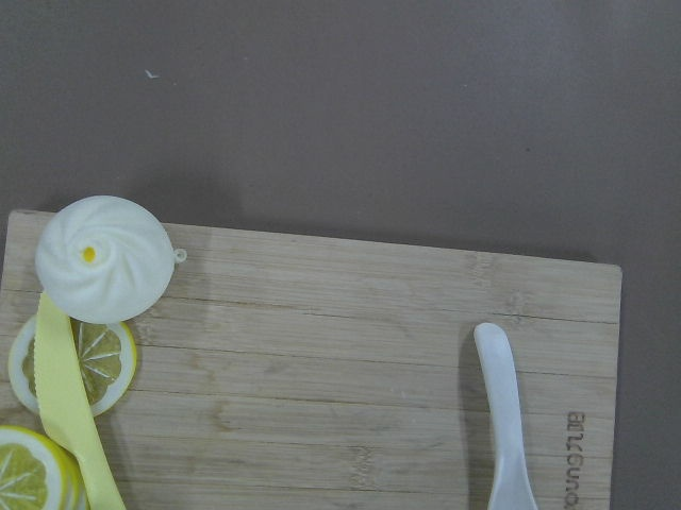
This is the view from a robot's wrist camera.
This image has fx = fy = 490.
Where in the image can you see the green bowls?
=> Green bowls not found.
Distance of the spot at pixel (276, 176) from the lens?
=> Roughly 27.6 cm.
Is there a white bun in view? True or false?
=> True.
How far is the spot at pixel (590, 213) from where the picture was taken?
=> Roughly 29.7 cm.
